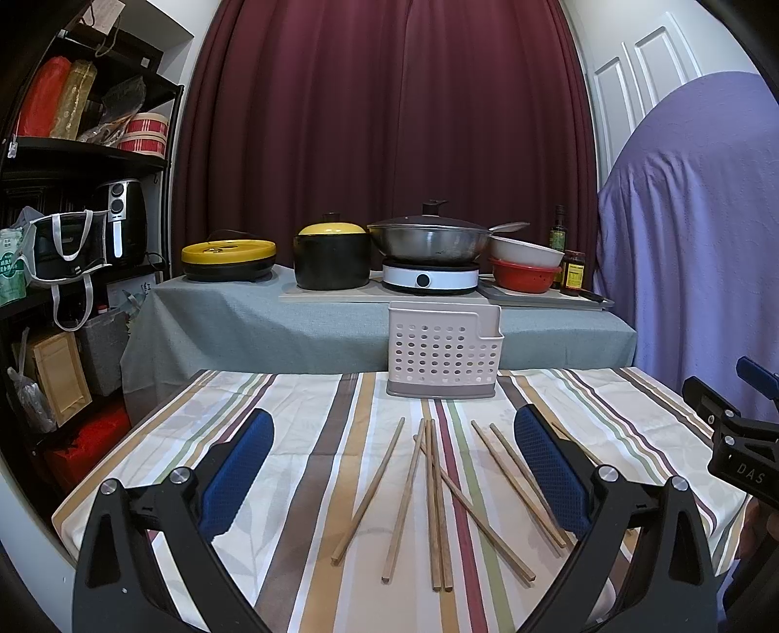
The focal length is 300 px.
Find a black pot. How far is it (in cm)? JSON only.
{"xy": [331, 251], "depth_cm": 70.9}
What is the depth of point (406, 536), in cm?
22.3
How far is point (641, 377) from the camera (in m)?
0.512
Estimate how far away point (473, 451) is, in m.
0.346
